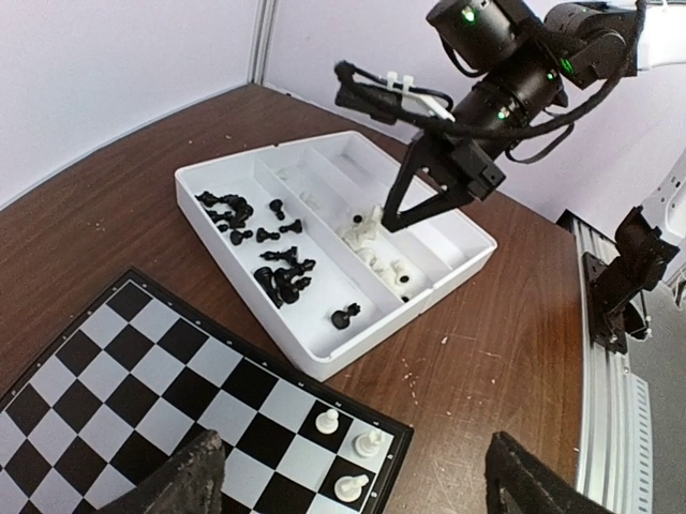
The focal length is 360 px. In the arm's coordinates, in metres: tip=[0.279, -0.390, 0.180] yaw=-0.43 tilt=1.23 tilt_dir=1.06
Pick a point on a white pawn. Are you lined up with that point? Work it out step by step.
White pawn: pixel (348, 486)
Spot straight below the gripper: (300, 513)
Error right in the picture ≈ 0.027 m
Error up in the picture ≈ 0.017 m
Picture right, in the arm's axes = (cos(yaw), sin(yaw)) = (cos(-0.43), sin(-0.43)) = (0.909, -0.417)
Picture up, in the arm's axes = (-sin(yaw), cos(yaw)) = (0.417, 0.909)
Move = error right * picture right + error up * picture up = 0.027 * (0.909, -0.417) + 0.017 * (0.417, 0.909) = (0.032, 0.004) m
New position = tip + move = (0.279, -0.390) + (0.032, 0.004) = (0.311, -0.386) m
Length of the move = sqrt(0.032^2 + 0.004^2) = 0.032 m
Lined up (within 0.02 m)? 0.032 >= 0.02, so no
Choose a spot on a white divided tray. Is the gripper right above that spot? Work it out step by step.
White divided tray: pixel (329, 179)
Spot straight below the gripper: (300, 513)
Error right in the picture ≈ -0.005 m (measured in the arm's xy plane; from this camera angle, the point appears right of the landing spot)
Error up in the picture ≈ 0.376 m
Picture right, in the arm's axes = (cos(yaw), sin(yaw)) = (cos(-0.43), sin(-0.43)) = (0.909, -0.417)
Picture up, in the arm's axes = (-sin(yaw), cos(yaw)) = (0.417, 0.909)
Move = error right * picture right + error up * picture up = -0.005 * (0.909, -0.417) + 0.376 * (0.417, 0.909) = (0.152, 0.344) m
New position = tip + move = (0.279, -0.390) + (0.152, 0.344) = (0.431, -0.046) m
Length of the move = sqrt(0.152^2 + 0.344^2) = 0.376 m
Lined up (within 0.02 m)? 0.376 >= 0.02, so no
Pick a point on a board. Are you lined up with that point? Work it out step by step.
Board: pixel (144, 374)
Spot straight below the gripper: (300, 513)
Error right in the picture ≈ -0.127 m
Error up in the picture ≈ 0.077 m
Picture right, in the arm's axes = (cos(yaw), sin(yaw)) = (cos(-0.43), sin(-0.43)) = (0.909, -0.417)
Picture up, in the arm's axes = (-sin(yaw), cos(yaw)) = (0.417, 0.909)
Move = error right * picture right + error up * picture up = -0.127 * (0.909, -0.417) + 0.077 * (0.417, 0.909) = (-0.083, 0.123) m
New position = tip + move = (0.279, -0.390) + (-0.083, 0.123) = (0.196, -0.267) m
Length of the move = sqrt((-0.083)^2 + 0.123^2) = 0.148 m
Lined up (within 0.02 m)? 0.148 >= 0.02, so no
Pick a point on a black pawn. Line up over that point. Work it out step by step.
Black pawn: pixel (341, 316)
Spot straight below the gripper: (300, 513)
Error right in the picture ≈ 0.019 m
Error up in the picture ≈ 0.163 m
Picture right, in the arm's axes = (cos(yaw), sin(yaw)) = (cos(-0.43), sin(-0.43)) = (0.909, -0.417)
Picture up, in the arm's axes = (-sin(yaw), cos(yaw)) = (0.417, 0.909)
Move = error right * picture right + error up * picture up = 0.019 * (0.909, -0.417) + 0.163 * (0.417, 0.909) = (0.085, 0.140) m
New position = tip + move = (0.279, -0.390) + (0.085, 0.140) = (0.364, -0.250) m
Length of the move = sqrt(0.085^2 + 0.140^2) = 0.164 m
Lined up to begin with (within 0.02 m)? 0.164 >= 0.02, so no
